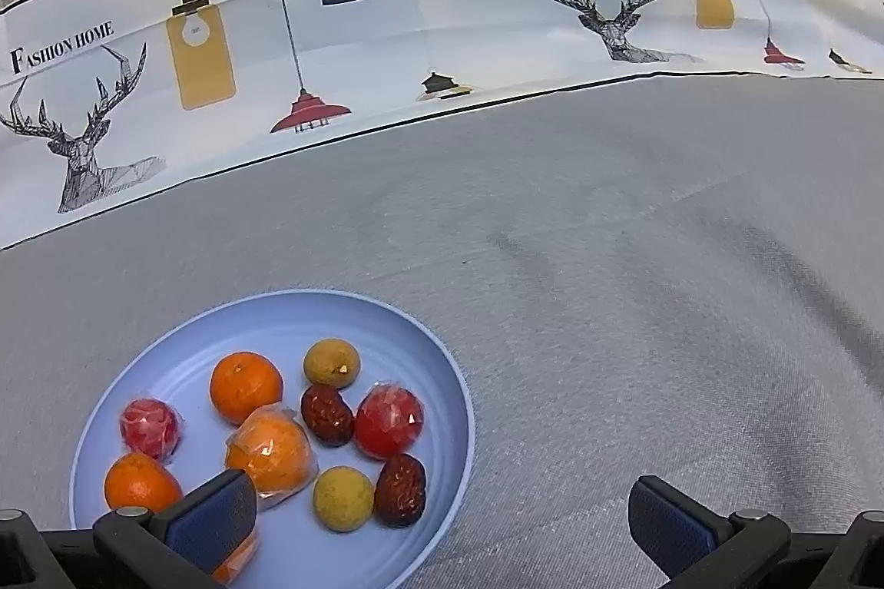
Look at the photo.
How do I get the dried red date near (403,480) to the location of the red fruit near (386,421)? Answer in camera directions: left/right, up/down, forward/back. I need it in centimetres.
Left by 0.8 cm, then up by 2.2 cm, then forward by 1.7 cm.
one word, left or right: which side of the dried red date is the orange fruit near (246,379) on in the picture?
Left.
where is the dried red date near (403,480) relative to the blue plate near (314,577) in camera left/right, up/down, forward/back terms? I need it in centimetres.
Right by 3.7 cm, then up by 4.0 cm, then forward by 1.1 cm.
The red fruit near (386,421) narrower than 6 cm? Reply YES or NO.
YES.
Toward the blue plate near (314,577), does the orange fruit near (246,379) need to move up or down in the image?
Down.
